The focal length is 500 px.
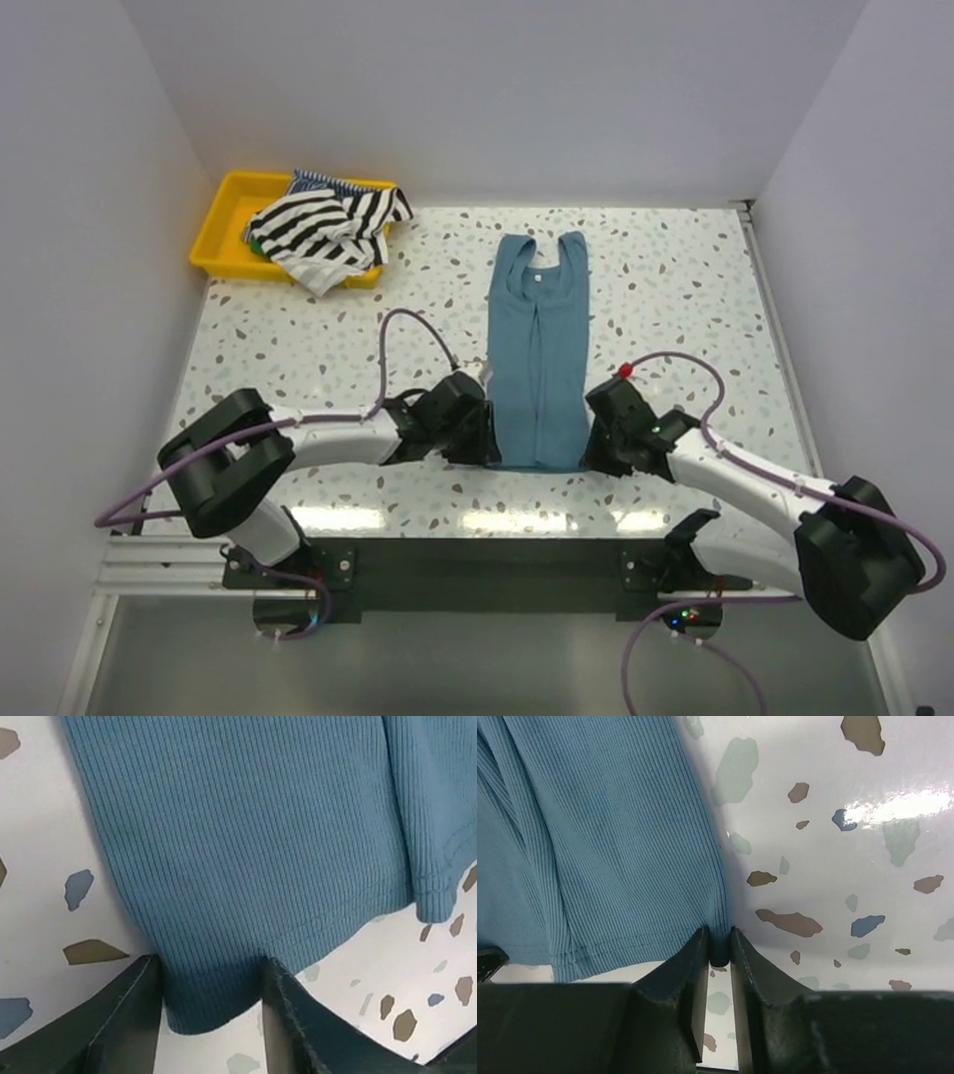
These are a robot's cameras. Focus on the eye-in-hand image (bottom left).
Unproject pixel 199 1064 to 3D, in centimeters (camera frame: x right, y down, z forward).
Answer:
(-1.3, 5.9, 17.6)

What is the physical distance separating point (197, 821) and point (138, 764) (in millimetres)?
22

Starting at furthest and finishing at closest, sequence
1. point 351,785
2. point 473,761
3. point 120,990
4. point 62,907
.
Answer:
point 473,761
point 351,785
point 62,907
point 120,990

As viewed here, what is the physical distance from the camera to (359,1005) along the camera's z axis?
210 millimetres

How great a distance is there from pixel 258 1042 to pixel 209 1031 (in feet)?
0.116

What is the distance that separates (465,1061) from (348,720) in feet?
0.689

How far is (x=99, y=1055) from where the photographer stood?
8.0 cm

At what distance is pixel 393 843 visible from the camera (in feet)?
0.550

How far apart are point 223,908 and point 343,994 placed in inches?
3.23

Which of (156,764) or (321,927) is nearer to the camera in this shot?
(156,764)

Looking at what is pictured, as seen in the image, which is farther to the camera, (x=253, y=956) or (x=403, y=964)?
(x=403, y=964)

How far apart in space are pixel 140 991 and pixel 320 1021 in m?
0.043

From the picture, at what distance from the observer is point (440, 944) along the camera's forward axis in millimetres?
224

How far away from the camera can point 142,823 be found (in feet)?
0.426

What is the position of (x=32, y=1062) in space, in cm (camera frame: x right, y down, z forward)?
(-3.0, 2.5, 7.4)

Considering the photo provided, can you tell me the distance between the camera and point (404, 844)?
172mm

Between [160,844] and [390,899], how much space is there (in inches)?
3.37

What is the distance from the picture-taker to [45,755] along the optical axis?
117mm

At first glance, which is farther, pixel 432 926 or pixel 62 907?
pixel 432 926

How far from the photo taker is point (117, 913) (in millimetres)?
141

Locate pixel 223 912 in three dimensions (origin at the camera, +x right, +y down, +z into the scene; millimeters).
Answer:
(-4, 5, 145)

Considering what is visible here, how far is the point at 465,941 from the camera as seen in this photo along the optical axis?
0.233 meters

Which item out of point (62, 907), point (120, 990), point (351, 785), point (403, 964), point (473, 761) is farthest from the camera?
point (403, 964)
